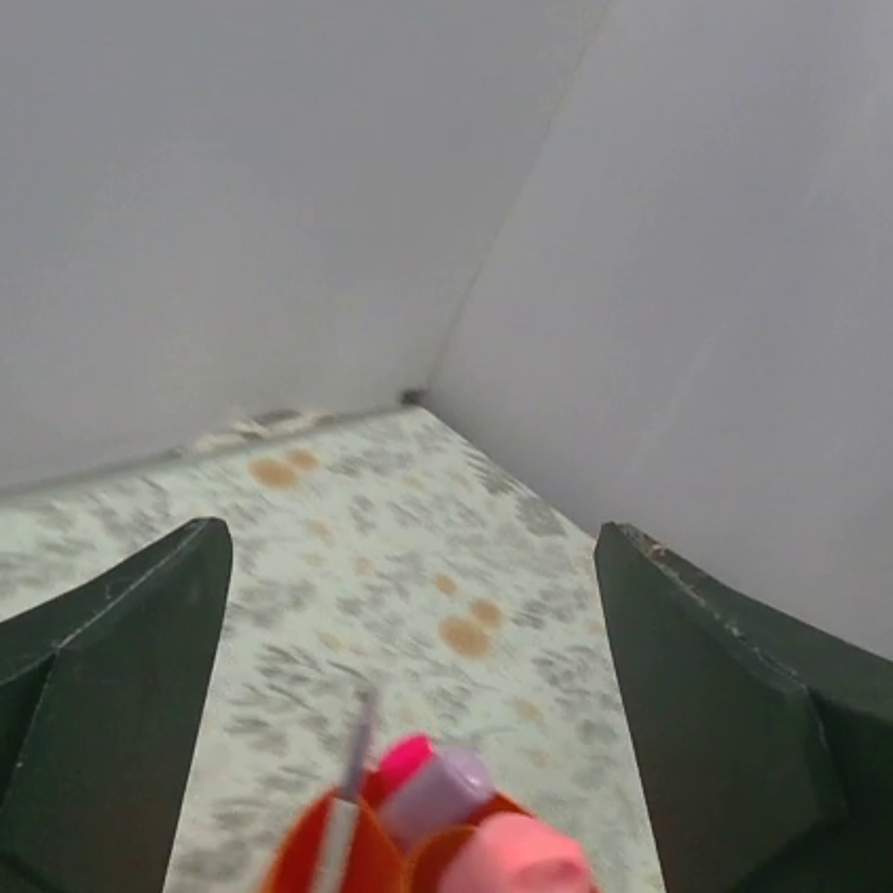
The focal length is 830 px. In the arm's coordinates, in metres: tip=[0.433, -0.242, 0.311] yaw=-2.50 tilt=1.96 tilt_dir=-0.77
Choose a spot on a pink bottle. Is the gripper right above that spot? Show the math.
Pink bottle: at (517, 885)
Spot straight below the gripper: below the image
Offset right in the image: about 0.089 m
Offset up in the image: about 0.044 m
Image right, in the arm's axes = (cos(yaw), sin(yaw)) = (cos(-2.50), sin(-2.50)) = (-0.801, -0.598)
Image up, in the arm's axes = (-sin(yaw), cos(yaw)) = (0.598, -0.801)
Move = offset right * image right + offset up * image up = 0.089 * (-0.801, -0.598) + 0.044 * (0.598, -0.801) = (-0.045, -0.088) m
Target = tip + move = (0.433, -0.242) + (-0.045, -0.088) = (0.388, -0.330) m
Length of the move = sqrt((-0.045)^2 + (-0.088)^2) = 0.099 m
Lined up (within 0.02 m)? 0.099 >= 0.02, so no
